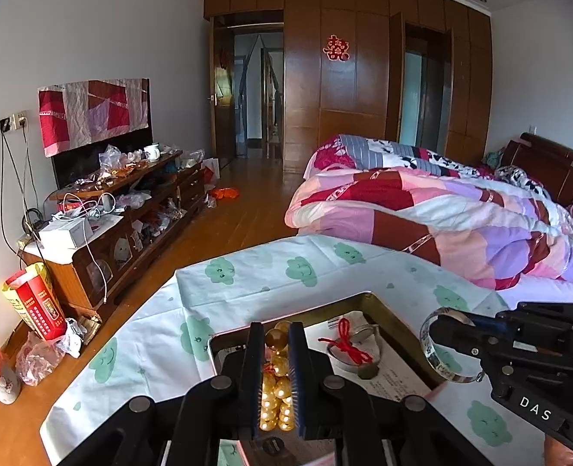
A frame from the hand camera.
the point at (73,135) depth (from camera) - 94.1 cm
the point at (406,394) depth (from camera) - 21.4 cm
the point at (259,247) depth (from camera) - 44.1 cm
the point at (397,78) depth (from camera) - 234.8 cm
